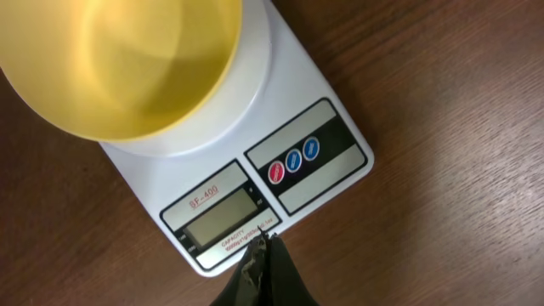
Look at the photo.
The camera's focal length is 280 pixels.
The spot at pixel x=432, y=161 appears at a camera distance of 20 cm.
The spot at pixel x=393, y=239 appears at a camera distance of 21 cm.
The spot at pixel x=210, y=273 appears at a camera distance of 20 cm.
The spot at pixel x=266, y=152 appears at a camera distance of 19 cm.
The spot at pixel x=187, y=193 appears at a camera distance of 19 cm.
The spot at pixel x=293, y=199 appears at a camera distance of 19 cm.
